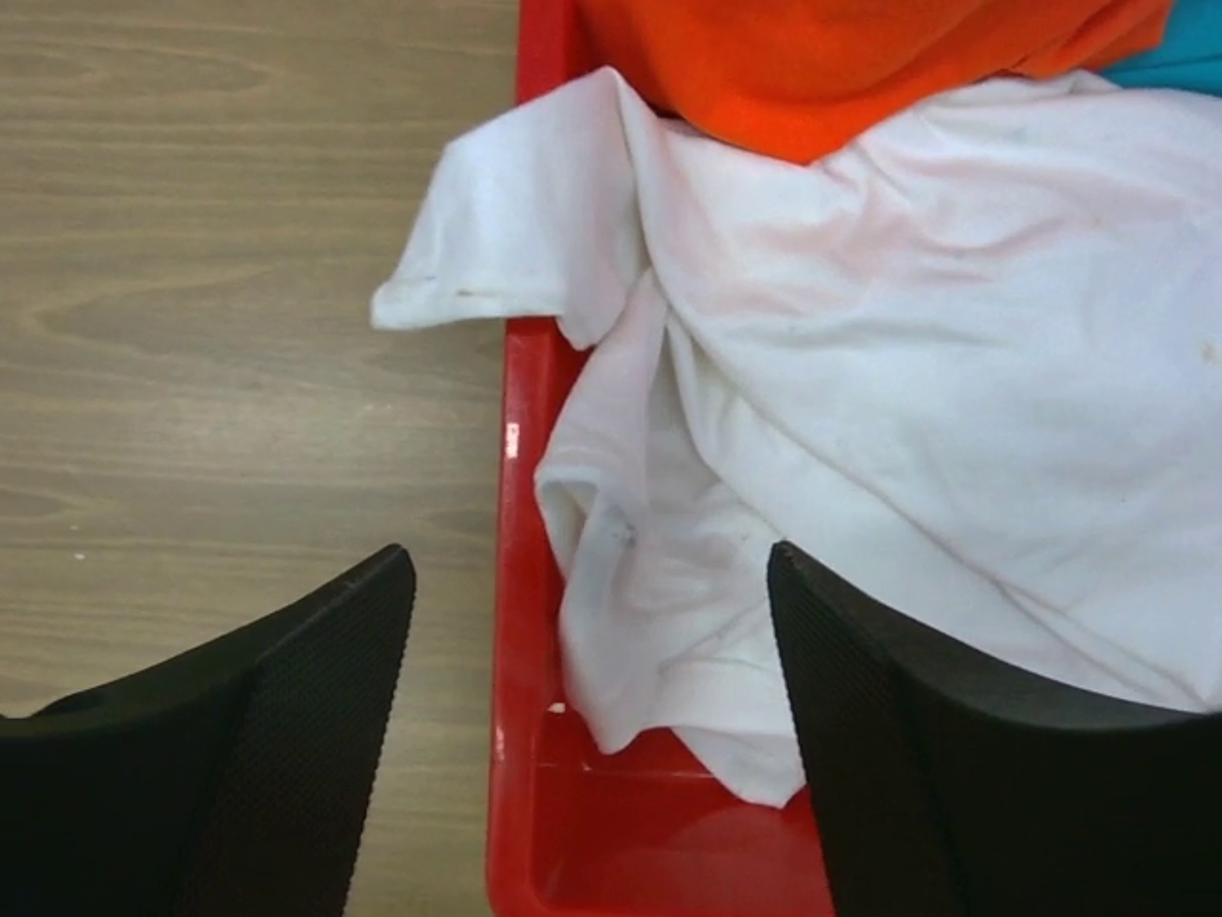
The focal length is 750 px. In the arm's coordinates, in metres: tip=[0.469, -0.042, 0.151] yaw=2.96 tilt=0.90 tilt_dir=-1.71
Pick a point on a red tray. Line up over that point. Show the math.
Red tray: pixel (596, 835)
Going straight down, the gripper lands at: (600, 543)
Error right in the picture ≈ -0.006 m
Error up in the picture ≈ -0.097 m
Picture right, in the arm's axes = (cos(yaw), sin(yaw)) = (cos(2.96), sin(2.96)) = (-0.984, 0.181)
Picture up, in the arm's axes = (-sin(yaw), cos(yaw)) = (-0.181, -0.984)
Move = error right · picture right + error up · picture up = -0.006 · (-0.984, 0.181) + (-0.097) · (-0.181, -0.984) = (0.023, 0.094) m
New position = tip + move = (0.469, -0.042) + (0.023, 0.094) = (0.492, 0.052) m
Distance to move = √(0.023² + 0.094²) = 0.097 m
Lined up to begin with (within 0.02 m)? 0.097 ≥ 0.02, so no
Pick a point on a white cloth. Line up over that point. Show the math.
White cloth: pixel (923, 358)
Going straight down, the gripper lands at: (600, 543)
Error right in the picture ≈ 0.094 m
Error up in the picture ≈ 0.052 m
Picture right, in the arm's axes = (cos(yaw), sin(yaw)) = (cos(2.96), sin(2.96)) = (-0.984, 0.181)
Picture up, in the arm's axes = (-sin(yaw), cos(yaw)) = (-0.181, -0.984)
Move = error right · picture right + error up · picture up = 0.094 · (-0.984, 0.181) + 0.052 · (-0.181, -0.984) = (-0.102, -0.034) m
New position = tip + move = (0.469, -0.042) + (-0.102, -0.034) = (0.367, -0.076) m
Distance to move = √((-0.102)² + (-0.034)²) = 0.108 m
Lined up to begin with (within 0.02 m)? 0.108 ≥ 0.02, so no
